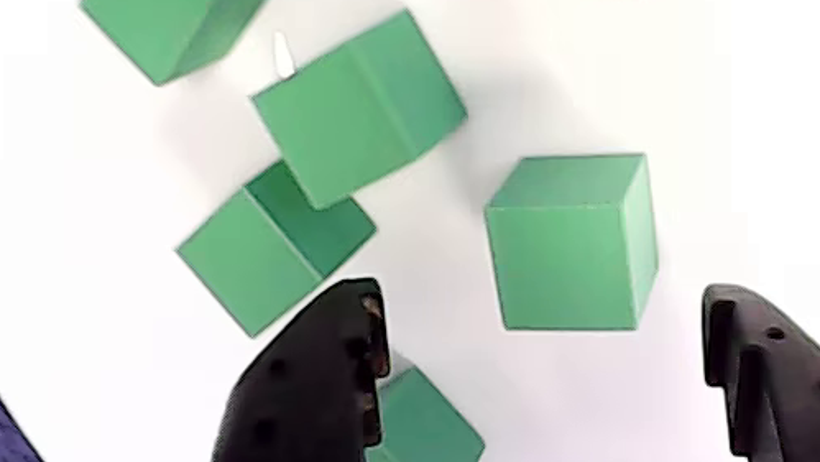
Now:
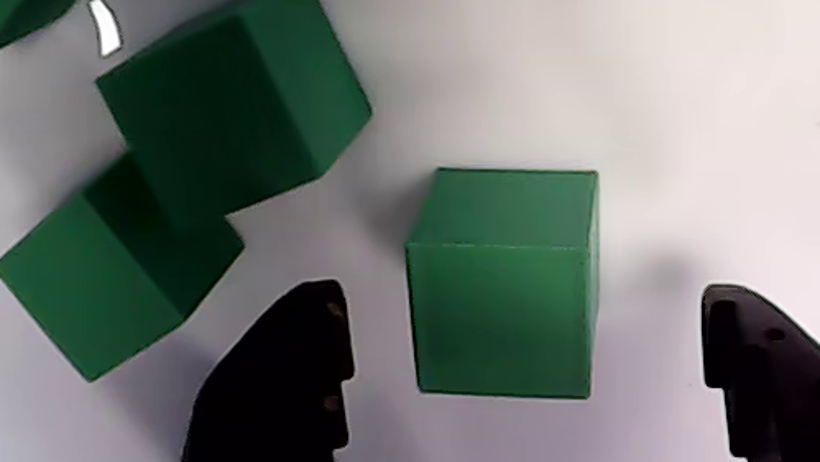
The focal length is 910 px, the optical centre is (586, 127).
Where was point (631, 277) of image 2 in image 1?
[677, 238]
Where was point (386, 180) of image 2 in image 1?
[483, 167]
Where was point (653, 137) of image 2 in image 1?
[681, 123]
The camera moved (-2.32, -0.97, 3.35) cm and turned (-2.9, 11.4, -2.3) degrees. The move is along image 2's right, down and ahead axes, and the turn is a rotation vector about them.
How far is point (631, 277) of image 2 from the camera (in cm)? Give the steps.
Same point in image 1: (677, 238)
Lens distortion: small
Without the rotation = (677, 238) rotated by (2.9, -11.4, 2.3) degrees = (492, 191)
Parallax in x = 492 − 631 = -139 px
Pixels from centre = 492 − 586 = -94 px
Depth = (focal length × move right − pixels from centre × move ahead) / parallax = (910 × (-2.32) − (-94) × 3.35) / (-139) = (-2111.2 − (-314.9)) / (-139) = -1796.3 / (-139) = 12.9 cm
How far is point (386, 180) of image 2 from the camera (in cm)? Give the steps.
Same point in image 1: (483, 167)
Lens distortion: small
Without the rotation = (483, 167) rotated by (2.9, -11.4, 2.3) degrees = (292, 113)
Parallax in x = 292 − 386 = -94 px
Pixels from centre = 292 − 586 = -294 px
Depth = (focal length × move right − pixels from centre × move ahead) / parallax = (910 × (-2.32) − (-294) × 3.35) / (-94) = (-2111.2 − (-984.9)) / (-94) = -1126.3 / (-94) = 12.0 cm
